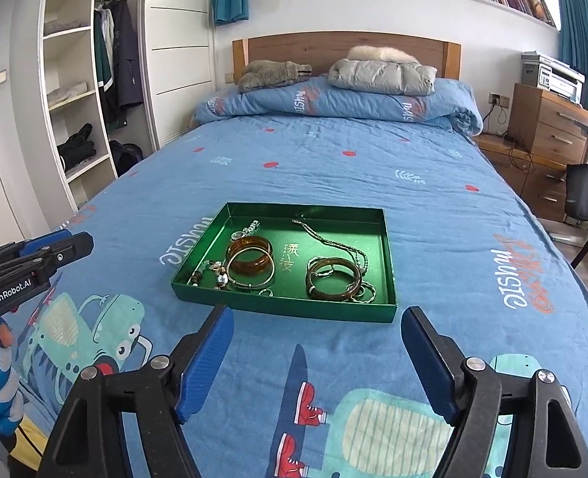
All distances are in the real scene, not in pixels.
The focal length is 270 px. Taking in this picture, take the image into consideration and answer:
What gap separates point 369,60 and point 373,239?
120.4 centimetres

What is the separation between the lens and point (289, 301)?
0.31 meters

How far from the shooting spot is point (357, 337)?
29.9 centimetres

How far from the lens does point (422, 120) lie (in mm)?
1132

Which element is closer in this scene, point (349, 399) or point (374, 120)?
point (349, 399)

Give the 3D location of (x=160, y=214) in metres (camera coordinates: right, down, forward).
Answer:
(-0.311, -0.055, 0.569)

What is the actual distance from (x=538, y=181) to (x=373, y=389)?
5.789ft

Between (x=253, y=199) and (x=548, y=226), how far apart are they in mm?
1869

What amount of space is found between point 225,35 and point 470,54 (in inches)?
69.81

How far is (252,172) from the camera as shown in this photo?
2.344 feet

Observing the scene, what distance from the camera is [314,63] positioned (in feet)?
4.99

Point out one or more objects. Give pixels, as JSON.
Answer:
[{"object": "dark bangle", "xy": [333, 279]}, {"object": "chain necklace", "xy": [333, 240]}]

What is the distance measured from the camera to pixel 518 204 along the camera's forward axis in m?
0.54

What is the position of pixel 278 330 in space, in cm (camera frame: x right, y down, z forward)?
(-2.0, 11.2, 31.5)

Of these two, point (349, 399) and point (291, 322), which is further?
point (291, 322)

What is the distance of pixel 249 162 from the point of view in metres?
0.78

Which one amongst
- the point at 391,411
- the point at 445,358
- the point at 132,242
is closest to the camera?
the point at 445,358

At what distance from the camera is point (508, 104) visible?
4.097 feet
